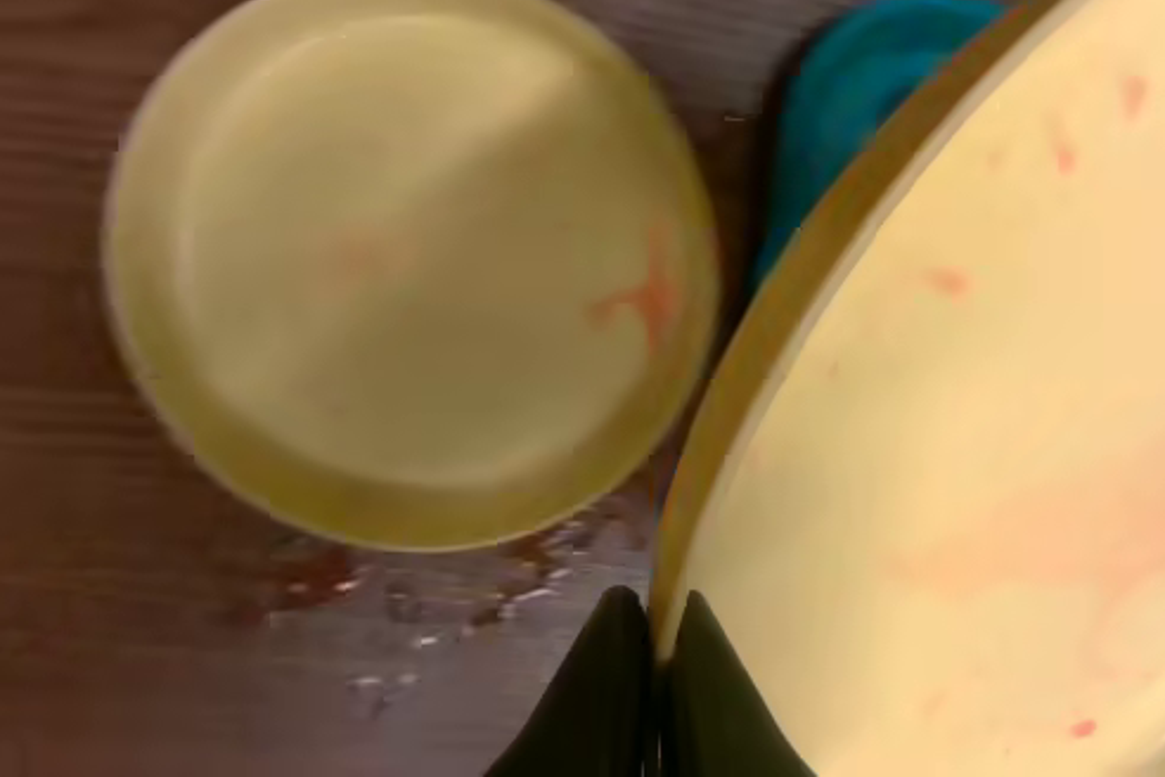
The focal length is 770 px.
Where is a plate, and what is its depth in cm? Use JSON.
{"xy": [408, 245], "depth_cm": 25.6}
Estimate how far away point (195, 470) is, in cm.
27.0
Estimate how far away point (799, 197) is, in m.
0.272
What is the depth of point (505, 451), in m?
0.274
